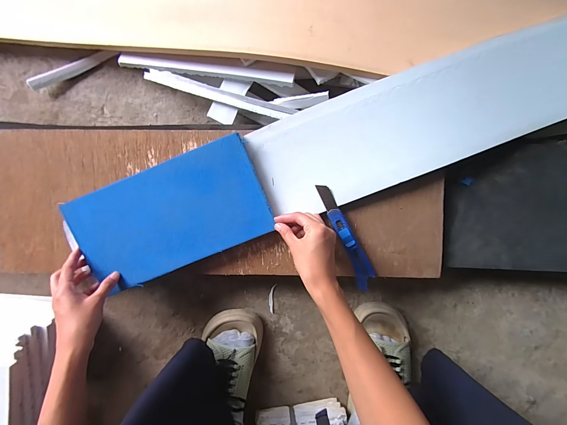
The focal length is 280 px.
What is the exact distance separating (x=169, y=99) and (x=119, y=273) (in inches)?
11.96

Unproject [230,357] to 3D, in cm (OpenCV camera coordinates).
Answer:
(-8.8, 24.3, 46.3)

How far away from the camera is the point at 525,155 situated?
435mm

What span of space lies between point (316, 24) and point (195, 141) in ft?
0.838

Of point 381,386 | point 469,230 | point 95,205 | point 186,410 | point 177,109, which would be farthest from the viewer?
point 177,109

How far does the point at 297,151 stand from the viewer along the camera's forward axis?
0.412 m

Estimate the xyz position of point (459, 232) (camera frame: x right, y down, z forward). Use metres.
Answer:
(0.281, 0.032, 0.444)

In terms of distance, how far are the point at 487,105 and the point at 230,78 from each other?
0.391 m

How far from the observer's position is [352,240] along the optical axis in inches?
16.40

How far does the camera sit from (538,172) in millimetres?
437

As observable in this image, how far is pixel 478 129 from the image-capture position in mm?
406

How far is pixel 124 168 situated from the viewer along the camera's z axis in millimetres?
433

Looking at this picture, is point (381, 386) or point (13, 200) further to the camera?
point (13, 200)

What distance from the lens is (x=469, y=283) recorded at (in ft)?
1.650

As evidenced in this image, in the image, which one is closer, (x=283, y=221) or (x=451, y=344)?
(x=283, y=221)

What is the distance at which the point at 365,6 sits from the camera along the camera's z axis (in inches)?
16.80

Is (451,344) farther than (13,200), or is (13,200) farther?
(451,344)

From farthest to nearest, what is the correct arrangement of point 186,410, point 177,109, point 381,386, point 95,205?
point 177,109 → point 95,205 → point 186,410 → point 381,386

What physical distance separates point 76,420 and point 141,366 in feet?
0.695

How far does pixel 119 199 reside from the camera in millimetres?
400

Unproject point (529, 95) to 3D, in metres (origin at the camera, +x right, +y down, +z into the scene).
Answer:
(0.371, -0.176, 0.419)

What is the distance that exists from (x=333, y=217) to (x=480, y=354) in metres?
0.399

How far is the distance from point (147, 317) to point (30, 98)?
0.448 meters
